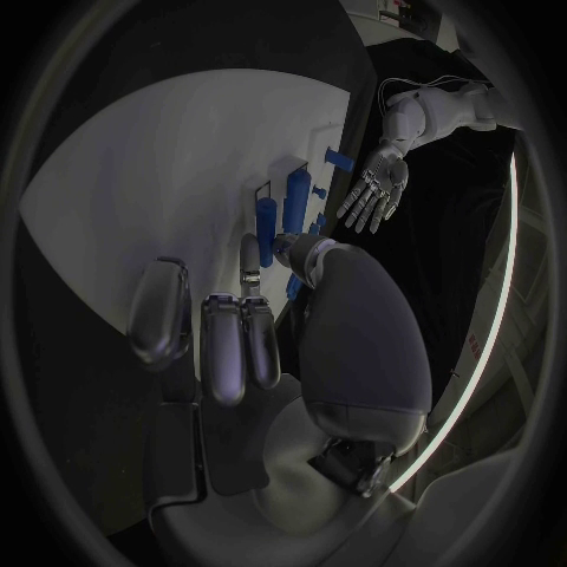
which of pixel (x=254, y=124) and pixel (x=295, y=135) does the camera see from farther away
Tell me briefly.
=> Pixel (x=295, y=135) is farther.
In the actual world, pixel (x=161, y=202) is how far from pixel (x=254, y=124), in centimeters? Tell me briefly.
=> ~6.3 cm
Along the viewing direction, how far away is pixel (x=260, y=150), in centimeters? Tell me briefly.
=> About 9.2 cm.
Estimate the camera's range to pixel (x=158, y=193). (in centimeters) Tell me briefly.
=> Its depth is about 5.4 cm.
Estimate the camera's range to pixel (x=161, y=202). (in centimeters) Tell me briefly.
=> Looks like 5.7 cm.
Is the camera more than 6 cm away from pixel (x=306, y=129)?
=> yep
How far back from the lens is pixel (x=282, y=138), in centimeters? Tell me briefly.
=> Roughly 10.3 cm.
